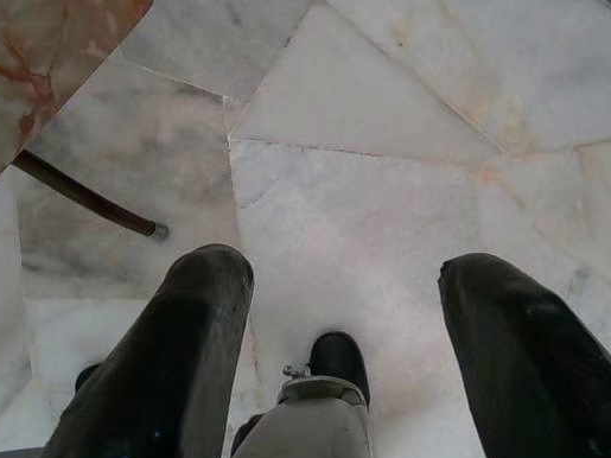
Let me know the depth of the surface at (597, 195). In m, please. The depth of the surface at (597, 195) is 0.62 metres.
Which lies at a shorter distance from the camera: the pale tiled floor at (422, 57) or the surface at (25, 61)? Between the pale tiled floor at (422, 57) and the surface at (25, 61), the lens is nearest to the surface at (25, 61).
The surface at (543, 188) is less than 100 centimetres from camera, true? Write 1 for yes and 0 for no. 1
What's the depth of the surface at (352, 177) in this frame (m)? The distance from the camera to the surface at (352, 177) is 0.65 metres.
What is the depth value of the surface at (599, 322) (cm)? The estimated depth of the surface at (599, 322) from the camera is 61 centimetres.
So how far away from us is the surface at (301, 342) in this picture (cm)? In this image, the depth of the surface at (301, 342) is roughly 64 centimetres.
